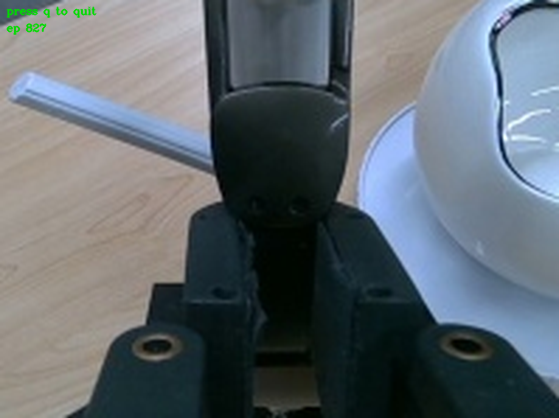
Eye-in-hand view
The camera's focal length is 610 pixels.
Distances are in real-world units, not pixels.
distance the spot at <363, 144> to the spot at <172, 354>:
11 inches
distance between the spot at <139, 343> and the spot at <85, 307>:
8 inches
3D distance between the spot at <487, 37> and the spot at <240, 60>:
6 inches
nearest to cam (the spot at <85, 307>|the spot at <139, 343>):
the spot at <139, 343>
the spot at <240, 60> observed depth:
4 inches
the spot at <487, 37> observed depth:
8 inches
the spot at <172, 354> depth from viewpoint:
3 inches
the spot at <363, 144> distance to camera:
13 inches
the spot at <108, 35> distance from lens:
15 inches
